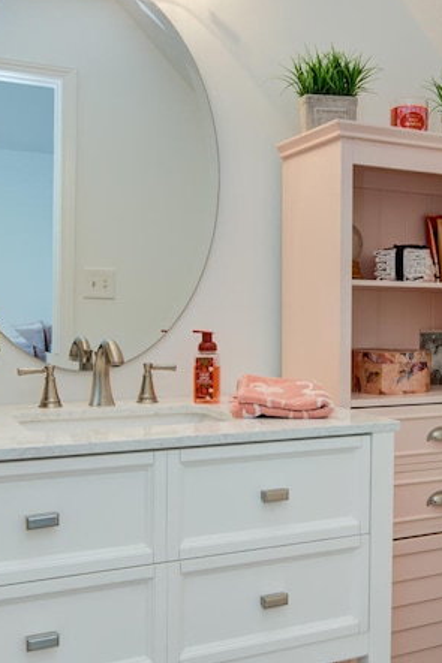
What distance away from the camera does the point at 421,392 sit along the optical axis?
7.39ft

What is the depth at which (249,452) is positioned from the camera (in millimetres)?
1669

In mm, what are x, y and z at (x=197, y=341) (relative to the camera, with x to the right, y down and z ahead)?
(-59, 28, 2240)

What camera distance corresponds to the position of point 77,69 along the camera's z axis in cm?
211

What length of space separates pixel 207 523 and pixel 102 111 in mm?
1064

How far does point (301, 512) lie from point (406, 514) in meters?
0.50

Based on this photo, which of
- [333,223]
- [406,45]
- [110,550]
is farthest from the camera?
[406,45]

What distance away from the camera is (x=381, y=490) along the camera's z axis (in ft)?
5.89

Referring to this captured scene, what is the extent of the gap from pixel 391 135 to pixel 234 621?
1197mm

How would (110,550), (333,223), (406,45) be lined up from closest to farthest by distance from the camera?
(110,550)
(333,223)
(406,45)

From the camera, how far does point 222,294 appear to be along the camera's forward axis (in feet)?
7.47

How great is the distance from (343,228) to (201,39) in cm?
64

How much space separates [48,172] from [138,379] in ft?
1.79

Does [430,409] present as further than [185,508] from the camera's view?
Yes

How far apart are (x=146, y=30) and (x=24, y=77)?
1.09 feet

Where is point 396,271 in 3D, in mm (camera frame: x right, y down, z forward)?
(476, -162, 2261)

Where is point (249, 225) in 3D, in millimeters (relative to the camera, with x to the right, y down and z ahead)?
(80, -288, 2310)

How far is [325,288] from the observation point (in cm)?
211

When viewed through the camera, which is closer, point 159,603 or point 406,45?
point 159,603

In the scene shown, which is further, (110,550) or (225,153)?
(225,153)

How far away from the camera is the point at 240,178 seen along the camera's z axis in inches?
90.6

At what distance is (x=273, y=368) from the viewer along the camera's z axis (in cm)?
234

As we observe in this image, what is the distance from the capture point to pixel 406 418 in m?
2.11
